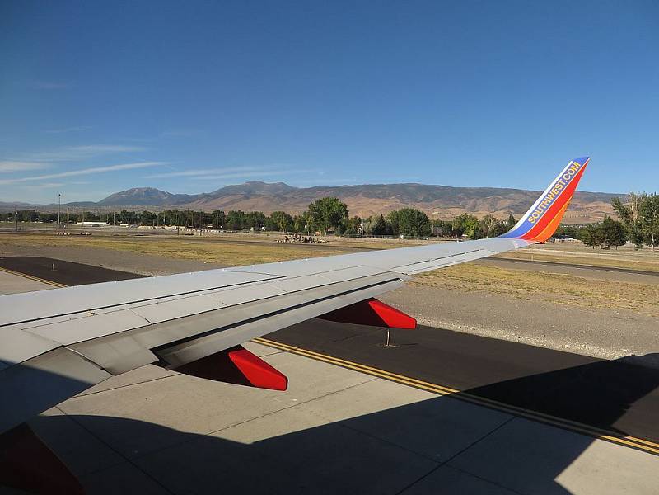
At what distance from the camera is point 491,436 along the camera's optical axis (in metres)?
6.89

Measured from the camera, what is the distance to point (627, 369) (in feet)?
34.3

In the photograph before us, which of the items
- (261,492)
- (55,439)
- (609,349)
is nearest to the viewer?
(261,492)

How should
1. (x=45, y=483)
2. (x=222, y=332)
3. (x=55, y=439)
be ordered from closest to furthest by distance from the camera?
(x=45, y=483) → (x=222, y=332) → (x=55, y=439)

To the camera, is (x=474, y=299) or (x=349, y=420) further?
(x=474, y=299)

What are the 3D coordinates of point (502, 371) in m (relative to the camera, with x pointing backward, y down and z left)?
(-9.89, 2.81, -3.93)

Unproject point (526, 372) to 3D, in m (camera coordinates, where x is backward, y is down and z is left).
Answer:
(-9.91, 2.83, -4.48)

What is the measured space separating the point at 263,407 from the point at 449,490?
353cm

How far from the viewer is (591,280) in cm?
2838

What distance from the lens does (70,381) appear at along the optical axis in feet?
7.97

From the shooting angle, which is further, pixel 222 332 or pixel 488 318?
pixel 488 318

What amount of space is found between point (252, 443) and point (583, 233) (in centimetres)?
8088

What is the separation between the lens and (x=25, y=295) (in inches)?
164

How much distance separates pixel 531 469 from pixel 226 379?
4827mm

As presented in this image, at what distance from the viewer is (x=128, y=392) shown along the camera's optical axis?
8.31 meters

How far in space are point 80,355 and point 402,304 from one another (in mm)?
15985

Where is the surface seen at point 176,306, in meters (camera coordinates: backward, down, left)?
(-4.04, 0.54, 1.41)

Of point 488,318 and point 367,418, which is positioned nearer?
point 367,418

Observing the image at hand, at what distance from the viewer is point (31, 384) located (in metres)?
2.33

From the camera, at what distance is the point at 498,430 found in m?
7.10

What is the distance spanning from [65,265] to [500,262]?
35724 millimetres

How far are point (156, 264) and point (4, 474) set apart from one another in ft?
105

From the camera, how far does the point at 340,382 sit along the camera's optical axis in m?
9.10
